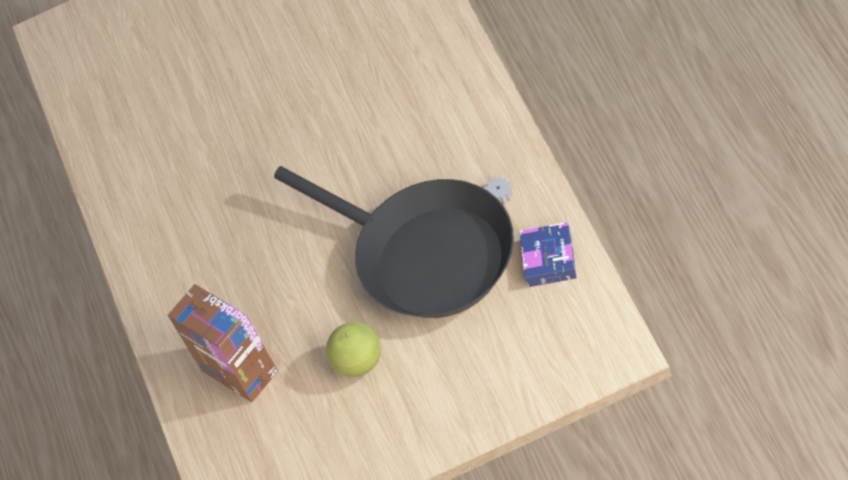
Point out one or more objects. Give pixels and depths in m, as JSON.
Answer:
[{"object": "gear", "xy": [500, 189], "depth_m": 3.467}, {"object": "pan", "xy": [425, 244], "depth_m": 3.462}]

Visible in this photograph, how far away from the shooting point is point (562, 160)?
4544 mm

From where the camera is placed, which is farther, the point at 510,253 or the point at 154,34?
the point at 154,34

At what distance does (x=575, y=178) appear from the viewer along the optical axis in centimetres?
451.4

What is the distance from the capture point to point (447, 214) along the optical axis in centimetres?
348.2

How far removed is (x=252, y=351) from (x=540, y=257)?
1.441 feet

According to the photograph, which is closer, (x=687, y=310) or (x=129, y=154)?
(x=129, y=154)

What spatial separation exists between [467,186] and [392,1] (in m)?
0.431

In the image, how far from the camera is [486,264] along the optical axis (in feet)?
11.213

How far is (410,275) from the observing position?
3.438 meters

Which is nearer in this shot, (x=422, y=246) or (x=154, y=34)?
(x=422, y=246)

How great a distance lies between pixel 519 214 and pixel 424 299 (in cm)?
19.5

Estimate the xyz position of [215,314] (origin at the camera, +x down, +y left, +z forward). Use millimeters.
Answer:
(105, 295, 3282)

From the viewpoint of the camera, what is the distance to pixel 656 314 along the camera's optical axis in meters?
4.307

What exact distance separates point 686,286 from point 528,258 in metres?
1.007

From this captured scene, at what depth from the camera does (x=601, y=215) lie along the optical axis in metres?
4.454

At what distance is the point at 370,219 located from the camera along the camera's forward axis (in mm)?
3460

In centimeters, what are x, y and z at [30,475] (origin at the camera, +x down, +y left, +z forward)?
(45.0, 75.1, 442.9)
